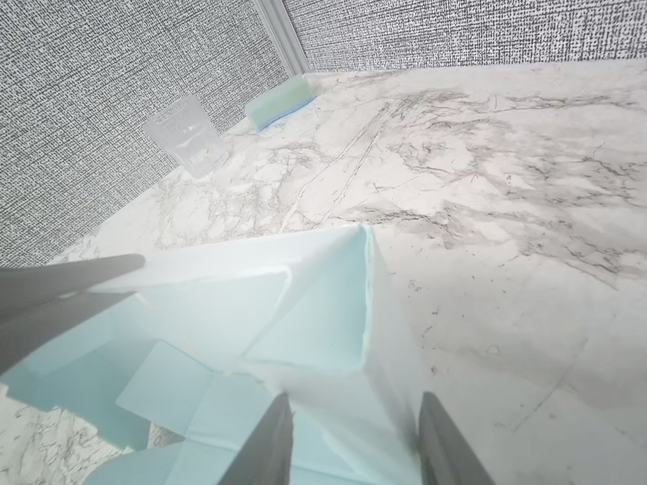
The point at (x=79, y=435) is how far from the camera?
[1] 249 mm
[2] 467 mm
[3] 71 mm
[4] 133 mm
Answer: 1
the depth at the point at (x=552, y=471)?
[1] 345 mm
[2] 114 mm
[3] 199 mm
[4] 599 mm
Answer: 2
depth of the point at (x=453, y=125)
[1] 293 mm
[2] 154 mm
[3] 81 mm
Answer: 1
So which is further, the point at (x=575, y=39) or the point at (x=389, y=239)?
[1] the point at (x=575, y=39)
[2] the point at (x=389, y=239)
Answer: 1
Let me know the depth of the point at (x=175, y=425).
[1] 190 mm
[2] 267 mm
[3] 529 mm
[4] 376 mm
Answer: 1
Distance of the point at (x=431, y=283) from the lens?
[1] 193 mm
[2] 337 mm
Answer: 1
